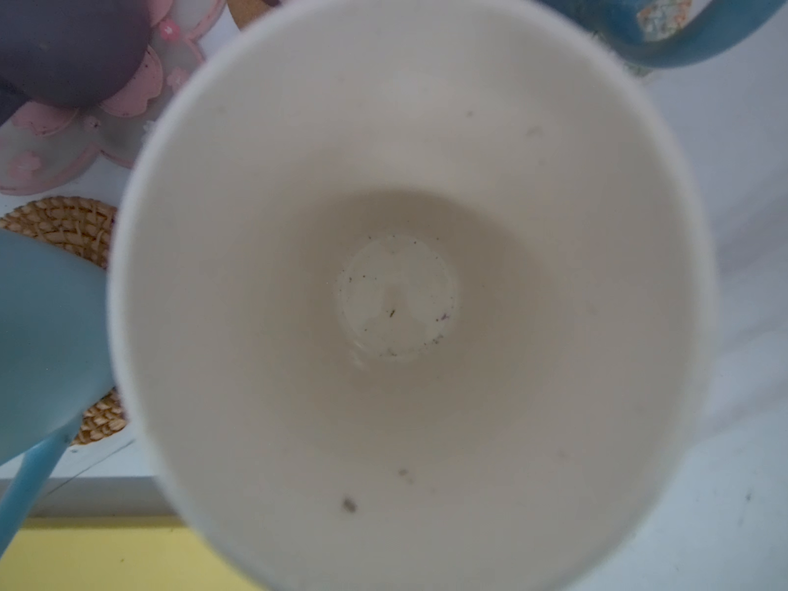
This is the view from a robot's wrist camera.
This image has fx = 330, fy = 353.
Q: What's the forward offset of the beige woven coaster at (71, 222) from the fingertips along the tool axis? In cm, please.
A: Around 8.8cm to go.
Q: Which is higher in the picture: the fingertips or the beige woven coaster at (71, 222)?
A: In the picture, the beige woven coaster at (71, 222) appears higher than the fingertips.
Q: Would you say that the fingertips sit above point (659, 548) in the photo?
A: Yes.
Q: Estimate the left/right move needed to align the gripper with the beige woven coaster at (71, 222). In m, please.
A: Probably 0.146m to the left.
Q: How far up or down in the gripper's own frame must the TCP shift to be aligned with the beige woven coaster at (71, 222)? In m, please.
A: You'd move 0.040m up.
